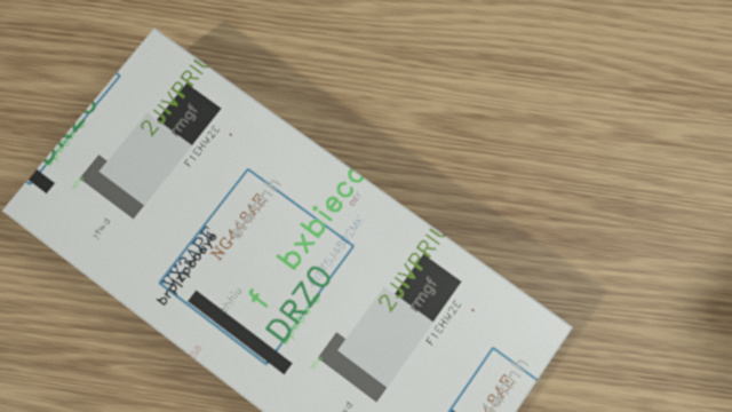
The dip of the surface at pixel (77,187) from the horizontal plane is 0 deg.
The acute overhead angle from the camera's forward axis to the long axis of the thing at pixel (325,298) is 54 deg.
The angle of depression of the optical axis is 80 deg.
